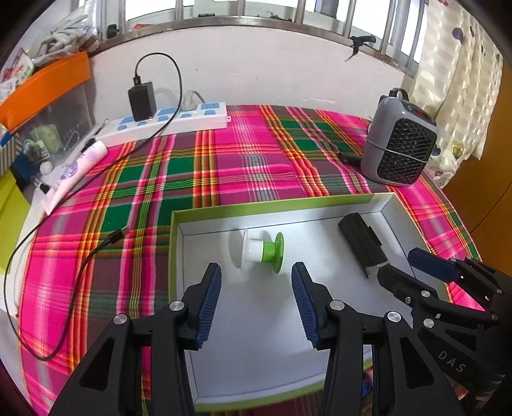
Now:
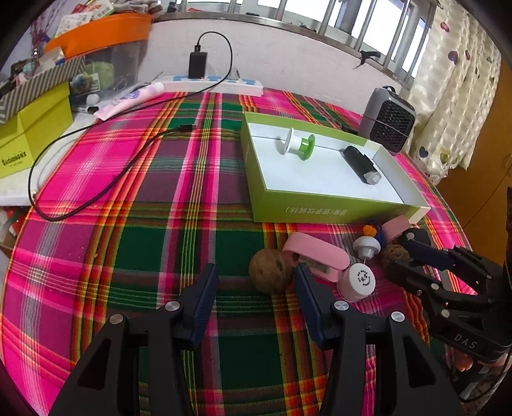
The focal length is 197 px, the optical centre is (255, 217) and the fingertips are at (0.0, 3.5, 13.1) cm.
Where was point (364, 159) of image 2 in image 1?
[368, 239]
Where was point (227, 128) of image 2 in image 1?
[165, 221]
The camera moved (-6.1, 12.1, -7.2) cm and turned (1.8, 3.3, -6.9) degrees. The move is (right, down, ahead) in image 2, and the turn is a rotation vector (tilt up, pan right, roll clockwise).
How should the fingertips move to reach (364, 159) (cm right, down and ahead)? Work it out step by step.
Same point in image 1: (368, 239)
Lens distortion: too large to triangulate
Estimated depth ~ 23.8 cm
Right of the camera ~ 15.2 cm
Down from the camera ~ -8.1 cm
From the fingertips = (right, down, depth) - fingertips = (15.2, -8.1, 23.8) - (0.0, 3.5, 13.1) = (15.2, -11.6, 10.7) cm
Between the fingers? no
